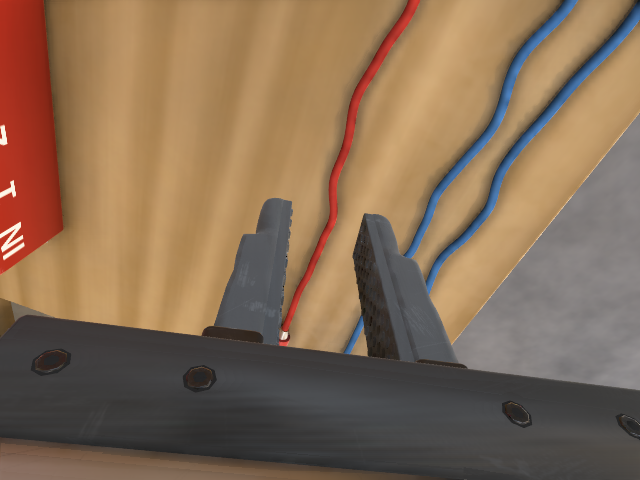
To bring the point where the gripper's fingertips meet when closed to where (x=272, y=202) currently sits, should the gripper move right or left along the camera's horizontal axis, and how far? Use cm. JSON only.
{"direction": "left", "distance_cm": 1.9}

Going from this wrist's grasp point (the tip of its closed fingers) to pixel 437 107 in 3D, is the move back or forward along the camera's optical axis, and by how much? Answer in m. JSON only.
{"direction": "forward", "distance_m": 0.087}

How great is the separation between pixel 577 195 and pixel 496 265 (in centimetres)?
95.4

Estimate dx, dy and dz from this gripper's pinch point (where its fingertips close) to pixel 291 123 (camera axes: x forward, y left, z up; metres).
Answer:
(0.109, 0.021, 0.074)

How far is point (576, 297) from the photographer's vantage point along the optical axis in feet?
4.013

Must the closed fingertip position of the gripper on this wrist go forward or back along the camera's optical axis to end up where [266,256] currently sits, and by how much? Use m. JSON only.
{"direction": "back", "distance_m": 0.043}

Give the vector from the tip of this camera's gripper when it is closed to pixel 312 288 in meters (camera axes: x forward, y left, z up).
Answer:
(0.185, 0.008, -0.047)

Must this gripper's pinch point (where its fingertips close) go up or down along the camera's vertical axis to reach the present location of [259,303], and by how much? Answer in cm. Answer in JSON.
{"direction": "down", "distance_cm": 2.0}

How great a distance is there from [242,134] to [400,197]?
0.395 feet

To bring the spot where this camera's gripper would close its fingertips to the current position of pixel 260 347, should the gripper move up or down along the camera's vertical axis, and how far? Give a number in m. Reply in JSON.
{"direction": "down", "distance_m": 0.022}

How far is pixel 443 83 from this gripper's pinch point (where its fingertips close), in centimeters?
14.0

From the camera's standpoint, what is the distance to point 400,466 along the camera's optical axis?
5.1cm

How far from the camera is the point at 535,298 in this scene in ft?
4.108

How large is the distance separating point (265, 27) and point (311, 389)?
232mm

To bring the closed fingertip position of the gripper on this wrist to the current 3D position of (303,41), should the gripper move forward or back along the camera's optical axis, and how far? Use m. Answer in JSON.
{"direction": "forward", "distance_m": 0.080}

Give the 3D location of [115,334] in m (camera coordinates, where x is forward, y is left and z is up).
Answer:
(0.061, 0.032, -0.015)

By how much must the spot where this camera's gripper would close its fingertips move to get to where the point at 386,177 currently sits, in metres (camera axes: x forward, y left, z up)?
(0.118, -0.045, 0.039)

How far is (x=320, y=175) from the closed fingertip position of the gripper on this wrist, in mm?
133

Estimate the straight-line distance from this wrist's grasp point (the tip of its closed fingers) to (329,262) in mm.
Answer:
168

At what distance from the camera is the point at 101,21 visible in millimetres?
247
